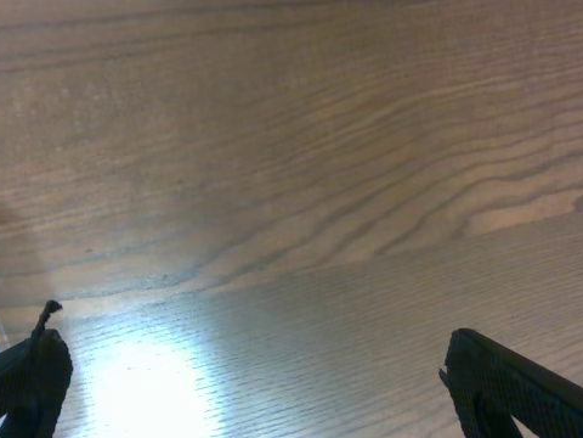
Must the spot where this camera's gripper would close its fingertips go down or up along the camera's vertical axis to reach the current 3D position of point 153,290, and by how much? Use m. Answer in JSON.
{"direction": "down", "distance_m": 0.022}

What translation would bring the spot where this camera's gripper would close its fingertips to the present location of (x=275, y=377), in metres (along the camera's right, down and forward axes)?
(-0.005, 0.097, 0.232)

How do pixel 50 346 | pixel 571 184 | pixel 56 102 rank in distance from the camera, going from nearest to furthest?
1. pixel 50 346
2. pixel 56 102
3. pixel 571 184

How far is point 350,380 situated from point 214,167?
0.210 meters

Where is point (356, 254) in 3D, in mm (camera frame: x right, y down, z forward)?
(52, 29, 328)

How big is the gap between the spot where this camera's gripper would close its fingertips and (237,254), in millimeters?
219

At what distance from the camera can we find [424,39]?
0.320 metres

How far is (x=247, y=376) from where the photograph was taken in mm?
322

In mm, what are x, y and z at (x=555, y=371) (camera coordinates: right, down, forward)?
(233, 136, 372)

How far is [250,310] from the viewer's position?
31.7 centimetres

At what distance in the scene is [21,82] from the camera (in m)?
0.269

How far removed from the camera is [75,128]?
280mm

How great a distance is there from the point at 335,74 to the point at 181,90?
0.392 feet

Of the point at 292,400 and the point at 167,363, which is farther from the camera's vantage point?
the point at 292,400

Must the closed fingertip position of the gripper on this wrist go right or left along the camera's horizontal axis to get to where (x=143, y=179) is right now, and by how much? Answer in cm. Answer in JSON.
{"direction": "left", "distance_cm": 10.4}

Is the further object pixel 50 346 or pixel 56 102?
pixel 56 102

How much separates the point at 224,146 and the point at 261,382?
0.194 meters

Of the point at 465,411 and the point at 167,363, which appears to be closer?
the point at 465,411

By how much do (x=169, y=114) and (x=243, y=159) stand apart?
66mm

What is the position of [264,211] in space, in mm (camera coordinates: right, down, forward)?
(-22, -6, 311)

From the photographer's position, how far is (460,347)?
9.4 cm

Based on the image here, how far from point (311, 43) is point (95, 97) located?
0.169m

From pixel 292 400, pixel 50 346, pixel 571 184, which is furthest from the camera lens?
pixel 571 184

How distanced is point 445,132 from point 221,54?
0.617 ft

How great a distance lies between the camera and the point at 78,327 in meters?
0.294

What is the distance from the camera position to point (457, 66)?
327 mm

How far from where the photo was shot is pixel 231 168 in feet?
0.994
